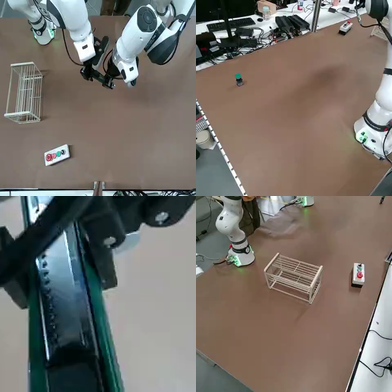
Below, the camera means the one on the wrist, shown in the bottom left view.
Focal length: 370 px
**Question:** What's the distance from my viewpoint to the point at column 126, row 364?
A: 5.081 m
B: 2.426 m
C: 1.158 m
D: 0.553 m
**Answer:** D

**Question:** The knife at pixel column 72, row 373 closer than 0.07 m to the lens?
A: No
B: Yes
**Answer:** A

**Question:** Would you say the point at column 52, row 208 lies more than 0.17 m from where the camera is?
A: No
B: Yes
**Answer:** A

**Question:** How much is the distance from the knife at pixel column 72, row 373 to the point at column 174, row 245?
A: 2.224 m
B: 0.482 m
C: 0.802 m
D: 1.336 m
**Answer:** B

